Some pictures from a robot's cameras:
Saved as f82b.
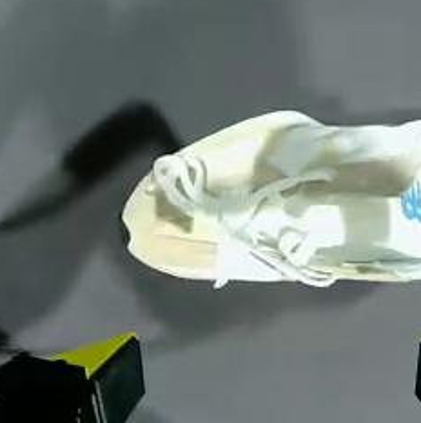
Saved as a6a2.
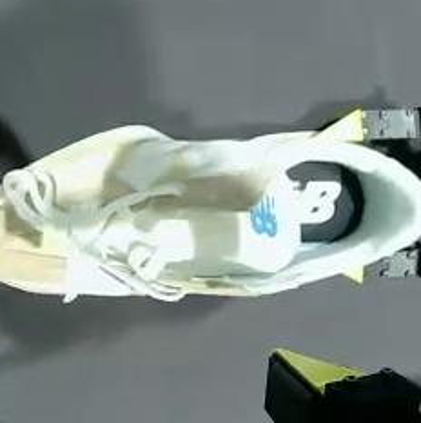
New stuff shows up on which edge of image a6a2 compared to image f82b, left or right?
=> Right
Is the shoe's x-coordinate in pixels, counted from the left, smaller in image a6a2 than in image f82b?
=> Yes
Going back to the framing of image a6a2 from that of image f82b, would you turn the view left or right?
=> Right
